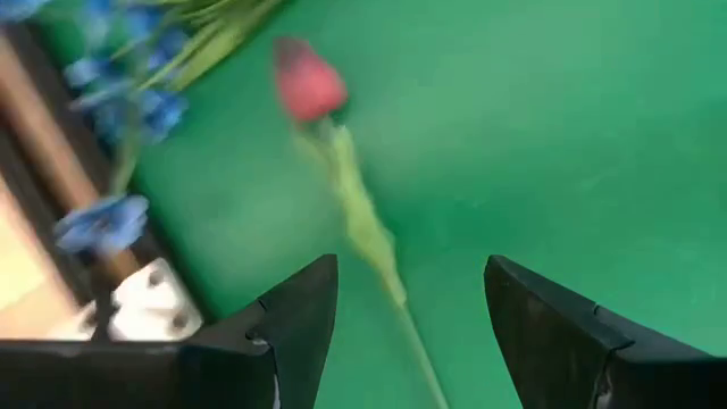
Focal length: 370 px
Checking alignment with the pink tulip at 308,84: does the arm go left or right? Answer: left
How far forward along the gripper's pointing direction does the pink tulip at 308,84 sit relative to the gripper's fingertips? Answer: 12.6 cm
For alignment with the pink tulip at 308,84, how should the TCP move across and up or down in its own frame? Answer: left by 4.4 cm / up by 5.0 cm
